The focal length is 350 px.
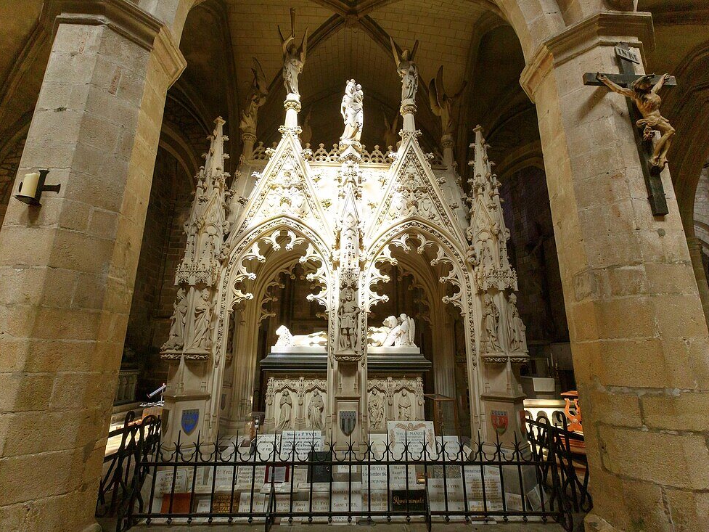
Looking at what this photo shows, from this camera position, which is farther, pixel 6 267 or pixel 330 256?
pixel 330 256

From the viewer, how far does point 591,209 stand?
305cm

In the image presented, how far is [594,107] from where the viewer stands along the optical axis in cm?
324

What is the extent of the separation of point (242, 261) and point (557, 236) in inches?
172

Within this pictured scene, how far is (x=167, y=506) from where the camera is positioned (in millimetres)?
3607

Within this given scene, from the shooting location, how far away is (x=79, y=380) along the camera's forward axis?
2593 mm

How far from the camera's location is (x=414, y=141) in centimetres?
635

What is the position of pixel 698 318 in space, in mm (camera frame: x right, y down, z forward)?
(2589, 393, 2623)

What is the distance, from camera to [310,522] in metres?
3.28

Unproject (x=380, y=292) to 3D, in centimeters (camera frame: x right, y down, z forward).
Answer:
(86, 88, 1149)

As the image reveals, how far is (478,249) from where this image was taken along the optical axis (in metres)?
5.51

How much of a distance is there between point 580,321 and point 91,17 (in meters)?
5.22

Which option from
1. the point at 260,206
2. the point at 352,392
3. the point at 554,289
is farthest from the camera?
the point at 554,289

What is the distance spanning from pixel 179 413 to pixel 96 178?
3053 mm

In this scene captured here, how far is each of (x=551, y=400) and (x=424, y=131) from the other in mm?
8344

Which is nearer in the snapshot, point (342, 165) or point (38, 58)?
point (342, 165)

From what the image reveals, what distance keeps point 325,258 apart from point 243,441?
2855 millimetres

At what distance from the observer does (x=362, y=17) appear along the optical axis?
870 centimetres

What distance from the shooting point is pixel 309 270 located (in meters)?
9.35

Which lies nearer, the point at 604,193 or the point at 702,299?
the point at 604,193

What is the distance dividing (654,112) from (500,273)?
271 cm

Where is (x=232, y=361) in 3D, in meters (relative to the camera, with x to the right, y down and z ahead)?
(-2.43, 1.91, 6.93)

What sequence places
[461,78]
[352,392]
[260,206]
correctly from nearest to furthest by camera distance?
[352,392] < [260,206] < [461,78]
